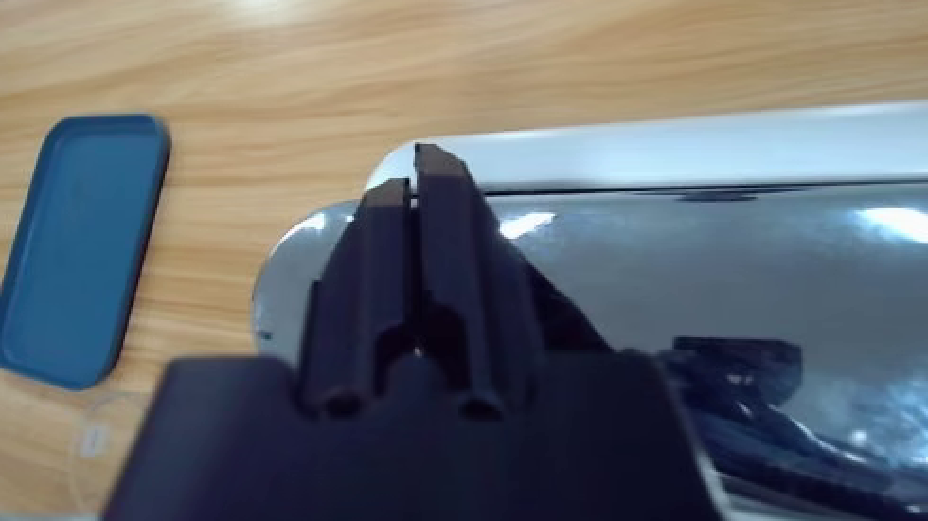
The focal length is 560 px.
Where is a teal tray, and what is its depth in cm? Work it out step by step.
Location: (86, 241)
Opposite edges: (44, 381), (111, 117)
Apparent size = √((111 - 44)² + (381 - 117)²) = 272 px
Actual size ≈ 22.9 cm
Depth = focal length × actual size / apparent size = 560 × 22.9 / 272 = 47.1 cm
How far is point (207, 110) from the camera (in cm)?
45.1
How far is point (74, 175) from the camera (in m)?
0.499
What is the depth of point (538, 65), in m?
0.342
